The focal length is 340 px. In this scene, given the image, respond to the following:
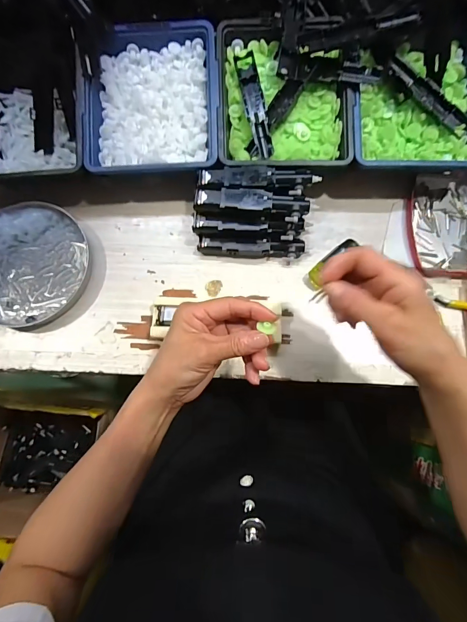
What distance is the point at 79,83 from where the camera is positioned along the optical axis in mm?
368

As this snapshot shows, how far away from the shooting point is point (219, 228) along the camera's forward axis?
14.59 inches

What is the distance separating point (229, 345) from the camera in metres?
0.27

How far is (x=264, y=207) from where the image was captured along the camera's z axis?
351 millimetres

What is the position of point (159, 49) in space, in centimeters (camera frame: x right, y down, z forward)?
(-8.4, -30.0, 38.7)

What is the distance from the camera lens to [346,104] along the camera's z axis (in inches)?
14.33

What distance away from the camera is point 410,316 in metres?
0.23

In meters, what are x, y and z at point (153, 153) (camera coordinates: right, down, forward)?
(-0.087, -0.171, 0.370)

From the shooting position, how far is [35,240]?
1.337ft

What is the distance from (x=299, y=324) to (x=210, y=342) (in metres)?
0.15

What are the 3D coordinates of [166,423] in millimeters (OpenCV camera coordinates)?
(-59, 99, 302)

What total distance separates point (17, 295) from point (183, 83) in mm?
310

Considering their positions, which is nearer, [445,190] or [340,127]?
[340,127]

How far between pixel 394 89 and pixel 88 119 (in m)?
0.34

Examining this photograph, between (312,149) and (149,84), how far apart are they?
0.20m

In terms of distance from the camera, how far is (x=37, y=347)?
0.38 meters

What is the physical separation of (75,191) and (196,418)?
329 mm

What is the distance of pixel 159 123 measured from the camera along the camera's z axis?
38.4 centimetres

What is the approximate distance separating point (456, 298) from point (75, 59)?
500 millimetres
